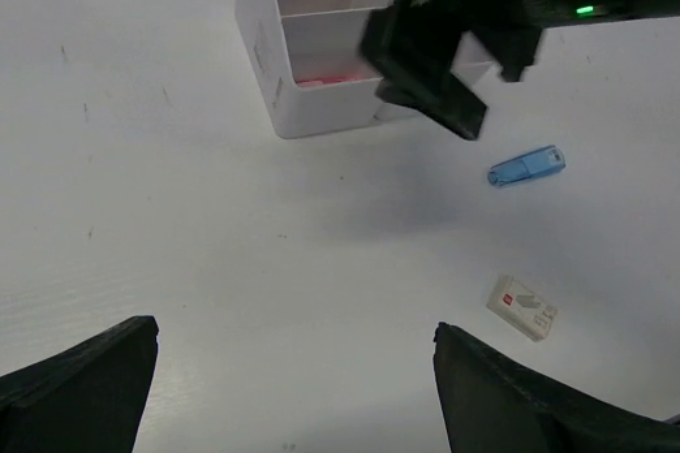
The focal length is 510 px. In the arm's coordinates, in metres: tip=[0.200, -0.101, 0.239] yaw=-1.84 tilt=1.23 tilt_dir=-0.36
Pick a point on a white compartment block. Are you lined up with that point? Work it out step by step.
White compartment block: pixel (326, 22)
Where the gripper would land, going straight down: (222, 402)
Offset right in the picture ≈ 0.051 m
Offset up in the picture ≈ 0.270 m
Picture right, in the arm's axes = (cos(yaw), sin(yaw)) = (cos(-1.84), sin(-1.84)) = (-0.266, -0.964)
Picture up, in the arm's axes = (-sin(yaw), cos(yaw)) = (0.964, -0.266)
Move = offset right × picture right + offset up × picture up = 0.051 × (-0.266, -0.964) + 0.270 × (0.964, -0.266) = (0.247, -0.121) m
Goal = tip + move = (0.200, -0.101) + (0.247, -0.121) = (0.447, -0.222) m
Length of the move = √(0.247² + (-0.121)²) = 0.275 m
Lined up (within 0.02 m)? 0.275 ≥ 0.02, so no
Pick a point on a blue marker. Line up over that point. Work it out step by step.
Blue marker: pixel (545, 162)
Where the gripper would land, going straight down: (222, 402)
Offset right in the picture ≈ 0.285 m
Offset up in the picture ≈ 0.229 m
Picture right, in the arm's axes = (cos(yaw), sin(yaw)) = (cos(-1.84), sin(-1.84)) = (-0.266, -0.964)
Picture up, in the arm's axes = (-sin(yaw), cos(yaw)) = (0.964, -0.266)
Move = offset right × picture right + offset up × picture up = 0.285 × (-0.266, -0.964) + 0.229 × (0.964, -0.266) = (0.145, -0.336) m
Goal = tip + move = (0.200, -0.101) + (0.145, -0.336) = (0.345, -0.437) m
Length of the move = √(0.145² + (-0.336)²) = 0.366 m
Lined up already (within 0.02 m)? 0.366 ≥ 0.02, so no
